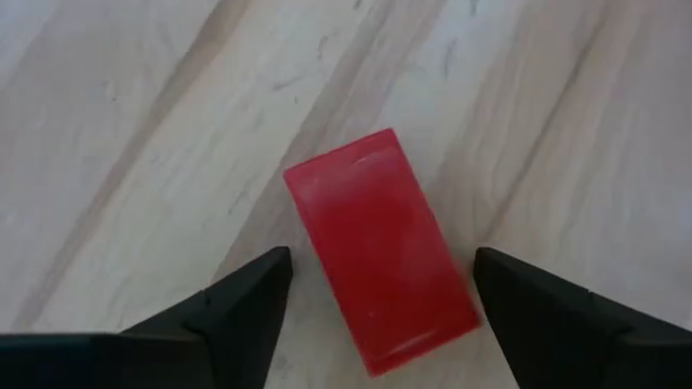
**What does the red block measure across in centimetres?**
3.3

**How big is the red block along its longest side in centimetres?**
5.9

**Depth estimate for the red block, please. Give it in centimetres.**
9.4

